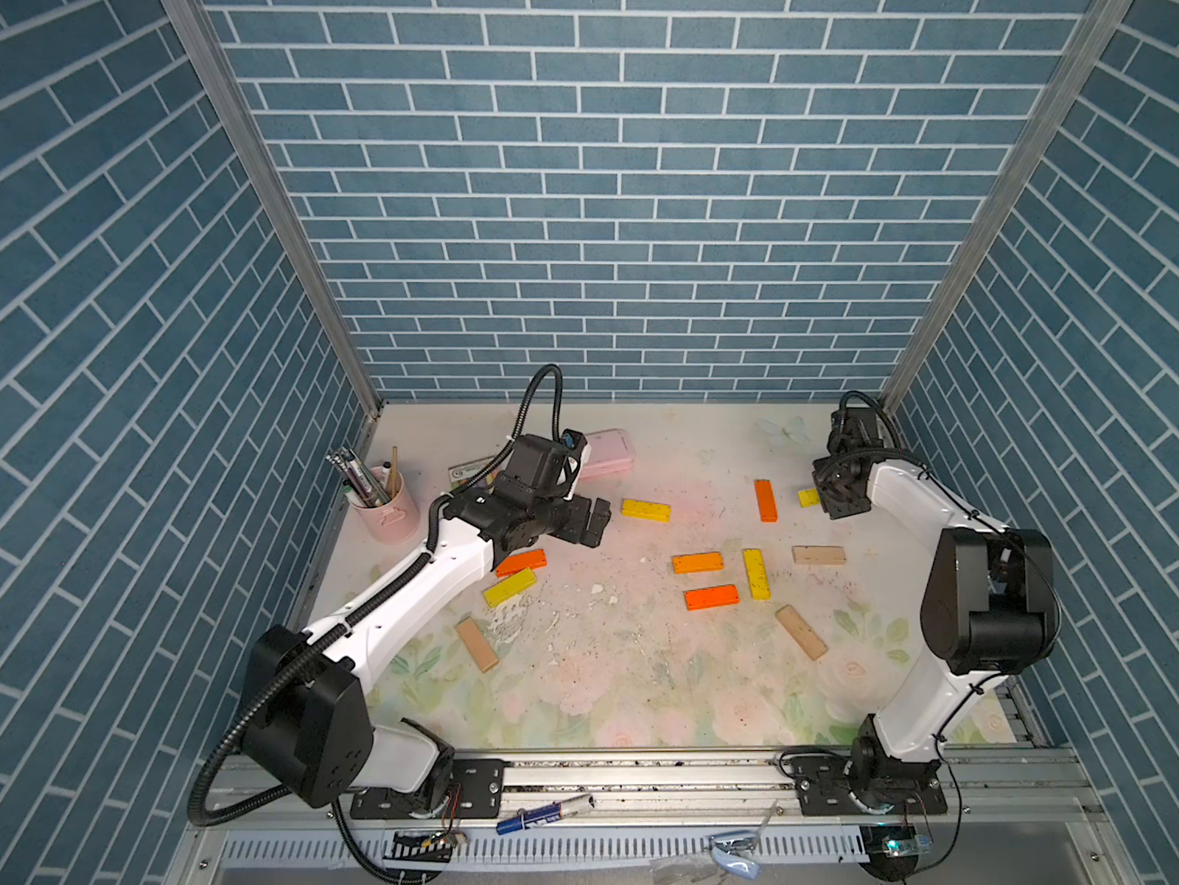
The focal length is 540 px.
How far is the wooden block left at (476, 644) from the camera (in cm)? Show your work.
True size ≈ 9.4 cm
Edges: (461, 621), (492, 668)
Apparent size = sqrt((492 - 461)^2 + (668 - 621)^2) = 56 px
Distance from the camera = focal length * true size / apparent size = 540 * 9.4 / 56 = 90.6 cm
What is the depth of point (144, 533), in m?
0.654
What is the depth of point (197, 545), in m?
0.734
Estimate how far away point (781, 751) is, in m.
0.783
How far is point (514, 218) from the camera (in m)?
0.942
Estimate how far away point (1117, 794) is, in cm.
71.9
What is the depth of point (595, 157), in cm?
86.1
